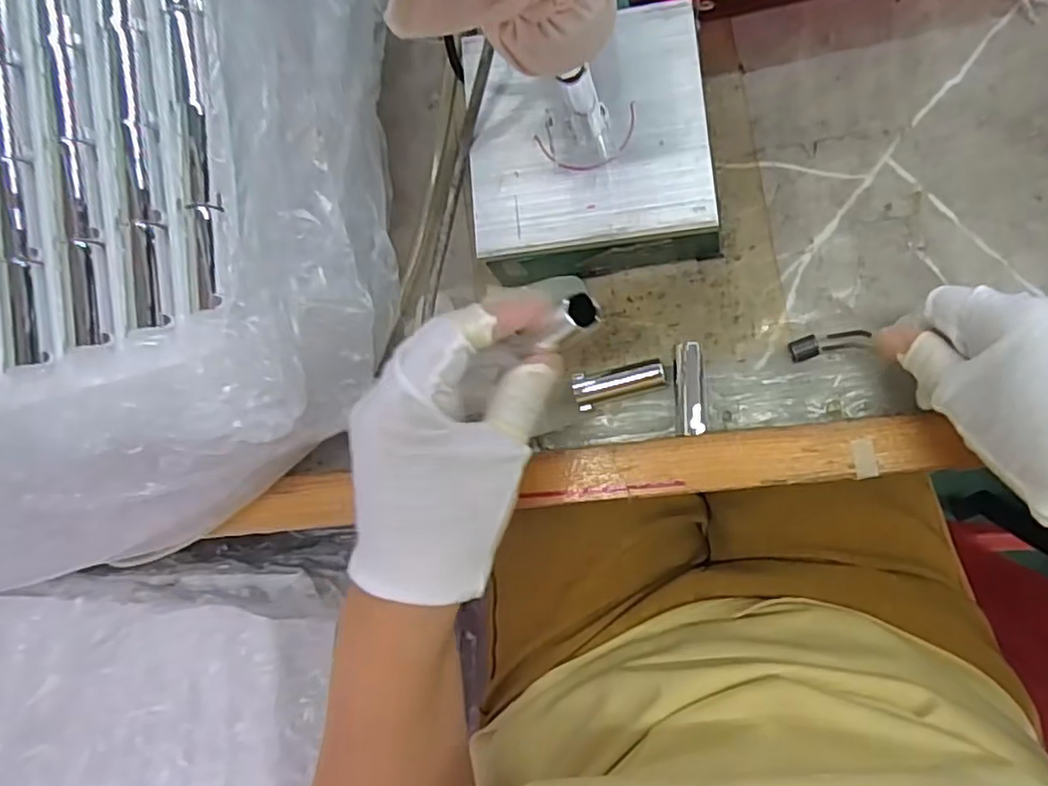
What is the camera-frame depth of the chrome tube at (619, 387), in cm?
35.6
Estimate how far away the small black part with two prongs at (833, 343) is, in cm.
34.6
